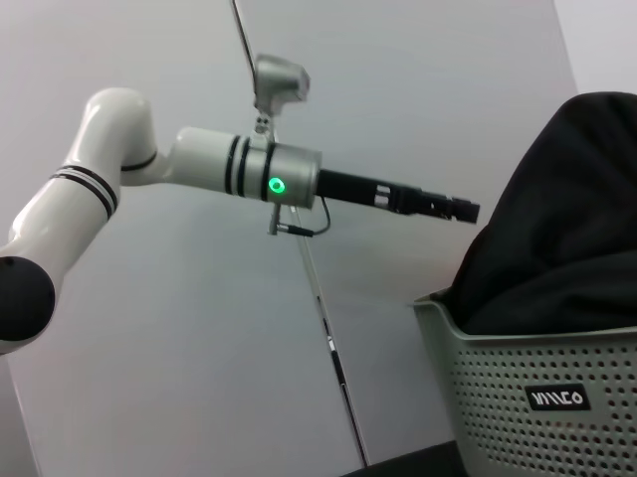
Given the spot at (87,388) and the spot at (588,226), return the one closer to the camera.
the spot at (588,226)
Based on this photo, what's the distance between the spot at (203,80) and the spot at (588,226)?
459 millimetres
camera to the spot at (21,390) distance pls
696 millimetres
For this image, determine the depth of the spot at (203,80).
714 millimetres
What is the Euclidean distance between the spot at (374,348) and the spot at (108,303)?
316 millimetres
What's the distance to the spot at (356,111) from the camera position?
730 millimetres
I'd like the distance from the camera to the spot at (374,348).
725 millimetres
